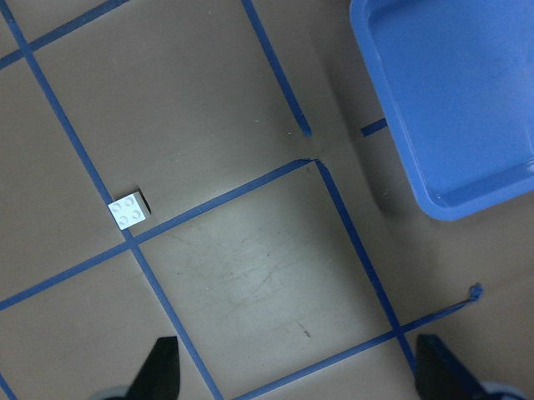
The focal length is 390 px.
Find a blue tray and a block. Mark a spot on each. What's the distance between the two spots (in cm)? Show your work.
Blue tray: at (449, 62), depth ~ 42.0 cm
Block: at (128, 210), depth ~ 44.9 cm
Gap across the image ~ 39.4 cm
Depth gap = 44.9 - 42.0 = 2.9 cm
Straight-line distance = sqrt(gap across the image**2 + depth gap**2) = sqrt(39.4**2 + 2.9**2) = 39.5 cm
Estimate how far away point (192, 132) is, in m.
0.44
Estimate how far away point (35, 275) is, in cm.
46.9
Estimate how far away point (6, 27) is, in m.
0.42
